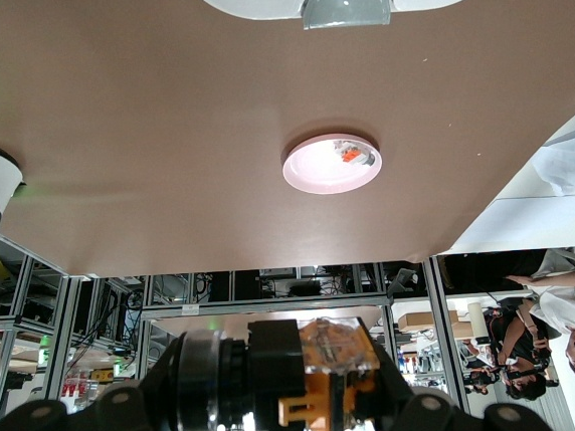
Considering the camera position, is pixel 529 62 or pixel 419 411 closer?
pixel 419 411

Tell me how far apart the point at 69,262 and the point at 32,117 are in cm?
68.6

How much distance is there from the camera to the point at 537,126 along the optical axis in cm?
65.3

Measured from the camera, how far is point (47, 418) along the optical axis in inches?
4.13

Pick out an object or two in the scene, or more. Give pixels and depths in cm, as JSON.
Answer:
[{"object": "switch", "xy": [347, 8], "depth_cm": 27.4}]

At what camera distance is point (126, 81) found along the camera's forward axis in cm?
53.7

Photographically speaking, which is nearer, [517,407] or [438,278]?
[517,407]

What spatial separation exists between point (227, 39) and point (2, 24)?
0.25 m

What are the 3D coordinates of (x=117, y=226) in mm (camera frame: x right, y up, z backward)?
(-409, -27, -952)

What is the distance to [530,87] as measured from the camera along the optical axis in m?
0.57

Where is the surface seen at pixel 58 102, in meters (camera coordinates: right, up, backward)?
(-0.326, 0.161, -0.569)

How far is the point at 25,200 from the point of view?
2.678ft

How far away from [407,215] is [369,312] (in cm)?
116.6

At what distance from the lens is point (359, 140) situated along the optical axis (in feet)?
2.15

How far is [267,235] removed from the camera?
3.427 ft

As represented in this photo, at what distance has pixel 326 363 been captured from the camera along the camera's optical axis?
0.12 meters

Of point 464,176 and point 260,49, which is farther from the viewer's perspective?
point 464,176

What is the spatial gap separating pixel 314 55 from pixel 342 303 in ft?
5.23
